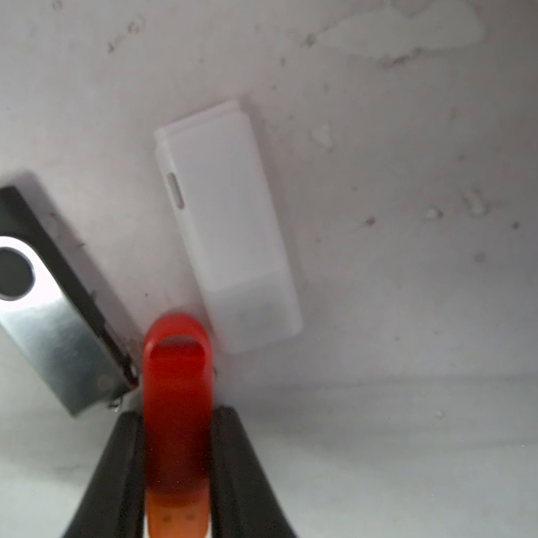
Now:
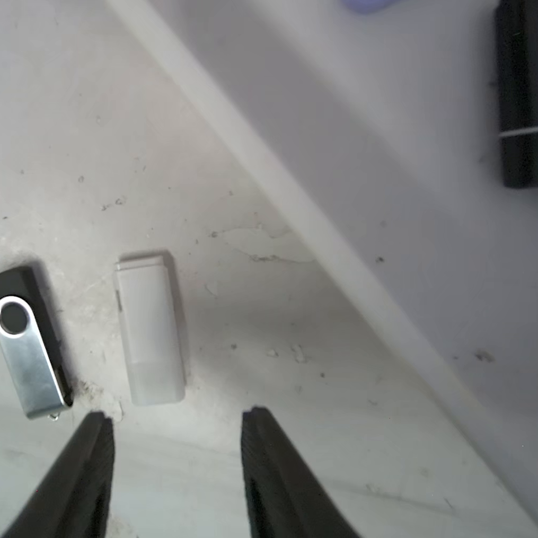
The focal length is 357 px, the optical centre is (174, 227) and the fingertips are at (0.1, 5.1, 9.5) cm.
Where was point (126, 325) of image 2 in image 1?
[193, 235]
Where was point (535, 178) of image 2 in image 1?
out of view
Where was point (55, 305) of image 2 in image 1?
[71, 238]
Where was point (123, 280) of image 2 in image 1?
[175, 155]
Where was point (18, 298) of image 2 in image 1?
[6, 238]
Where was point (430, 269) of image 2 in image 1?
out of view
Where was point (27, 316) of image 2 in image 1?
[29, 263]
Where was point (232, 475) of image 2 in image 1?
[387, 409]
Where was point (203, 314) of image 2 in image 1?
[313, 184]
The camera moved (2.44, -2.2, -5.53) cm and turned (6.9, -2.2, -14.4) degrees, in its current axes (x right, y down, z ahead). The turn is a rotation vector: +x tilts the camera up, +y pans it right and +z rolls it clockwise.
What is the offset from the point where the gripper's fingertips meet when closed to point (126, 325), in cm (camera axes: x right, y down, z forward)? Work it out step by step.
Match in image 1: (193, 235)
Lens distortion: small
Without the rotation = (193, 235) rotated by (-6.9, 2.2, 14.4) degrees = (199, 284)
Shift in x = 199 − 126 = 73 px
Pixels from centre = 199 − 174 = 25 px
Depth = (focal length × move right − pixels from centre × move ahead) ÷ shift = (357 × 2.44 − 25 × (-5.53)) ÷ 73 = (871.08 − (-138.25)) ÷ 73 = 1009.33 ÷ 73 = 13.8 cm
Right of the camera ≈ -1.9 cm
Down from the camera ≈ 3.5 cm
Offset = (right, down, depth) − fingertips = (-1.9, 3.5, 13.8) − (0.1, 5.1, 9.5) = (-2.0, -1.6, 4.3) cm
Would closing now pinch that exact spot? no
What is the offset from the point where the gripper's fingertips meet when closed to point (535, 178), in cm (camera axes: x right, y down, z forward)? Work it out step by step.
Match in image 1: out of view, so can't triangulate
Depth ≈ 11.3 cm
Right of the camera = (x − centre x) × depth ÷ focal length = (535 − 174) × 11.3 ÷ 357 = 11.4 cm
Down from the camera = (y − centre y) × depth ÷ focal length = (178 − 227) × 11.3 ÷ 357 = -1.6 cm
Offset = (right, down, depth) − fingertips = (11.4, -1.6, 11.3) − (0.1, 5.1, 9.5) = (11.3, -6.7, 1.8) cm
Would closing now pinch that exact spot? no
